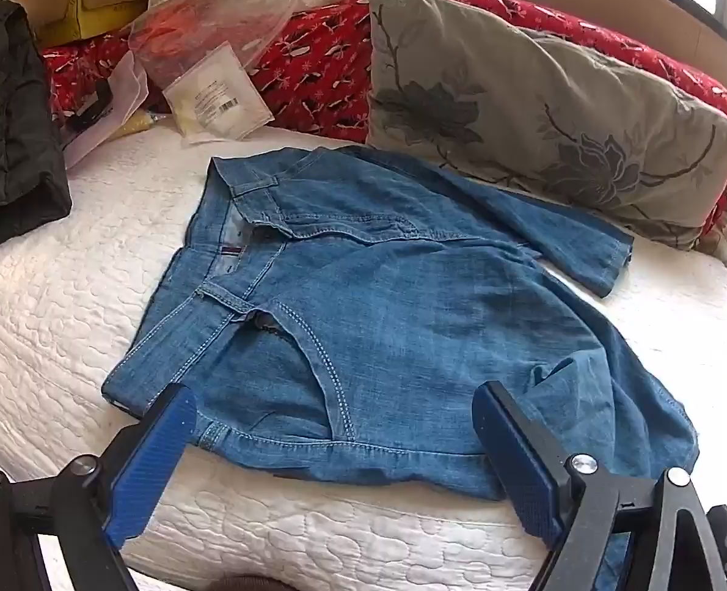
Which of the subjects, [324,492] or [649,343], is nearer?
[324,492]

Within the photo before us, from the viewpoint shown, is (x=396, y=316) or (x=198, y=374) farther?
(x=396, y=316)

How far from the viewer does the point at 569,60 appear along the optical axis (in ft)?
1.278

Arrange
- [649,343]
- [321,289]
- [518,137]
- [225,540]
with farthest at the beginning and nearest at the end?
1. [518,137]
2. [649,343]
3. [321,289]
4. [225,540]

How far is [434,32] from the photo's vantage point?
400 millimetres

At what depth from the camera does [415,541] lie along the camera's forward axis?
211mm

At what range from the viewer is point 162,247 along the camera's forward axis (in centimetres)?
34.6

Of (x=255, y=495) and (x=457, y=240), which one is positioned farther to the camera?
(x=457, y=240)

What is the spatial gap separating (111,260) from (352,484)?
32.1 centimetres

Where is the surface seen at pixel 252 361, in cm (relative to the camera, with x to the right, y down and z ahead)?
(-7.7, 4.7, 25.3)

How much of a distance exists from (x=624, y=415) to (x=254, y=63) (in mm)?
727

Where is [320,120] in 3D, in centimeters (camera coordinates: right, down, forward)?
(-7.5, -31.6, 62.7)

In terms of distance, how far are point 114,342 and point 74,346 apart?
4.6cm

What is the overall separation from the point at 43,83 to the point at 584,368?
2.782ft

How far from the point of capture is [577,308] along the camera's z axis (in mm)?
313

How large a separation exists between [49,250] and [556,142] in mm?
691

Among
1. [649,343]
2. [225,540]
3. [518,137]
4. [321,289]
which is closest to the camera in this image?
[225,540]

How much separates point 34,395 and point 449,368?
0.363 meters

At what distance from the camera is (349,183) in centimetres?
42.8

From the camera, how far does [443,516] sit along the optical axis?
22.0 cm

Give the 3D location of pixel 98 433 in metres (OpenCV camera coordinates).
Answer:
(-0.203, 0.110, 0.225)

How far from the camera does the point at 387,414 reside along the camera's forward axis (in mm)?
253

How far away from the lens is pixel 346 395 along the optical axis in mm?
253
